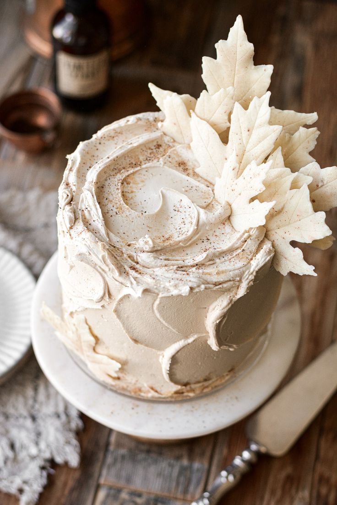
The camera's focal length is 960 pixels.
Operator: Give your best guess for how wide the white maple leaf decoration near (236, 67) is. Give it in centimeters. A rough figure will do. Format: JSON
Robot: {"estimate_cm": 6}
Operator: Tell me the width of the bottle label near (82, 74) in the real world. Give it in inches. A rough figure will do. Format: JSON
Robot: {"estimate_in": 2}
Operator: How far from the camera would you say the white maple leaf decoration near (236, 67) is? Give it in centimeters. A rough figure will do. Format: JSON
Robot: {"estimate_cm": 77}
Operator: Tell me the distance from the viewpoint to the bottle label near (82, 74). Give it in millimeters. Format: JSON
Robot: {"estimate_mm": 1111}
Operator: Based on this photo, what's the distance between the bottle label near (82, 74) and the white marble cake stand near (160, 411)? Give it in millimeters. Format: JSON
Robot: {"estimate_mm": 443}
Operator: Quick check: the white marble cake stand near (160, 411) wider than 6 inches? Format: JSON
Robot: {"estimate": true}
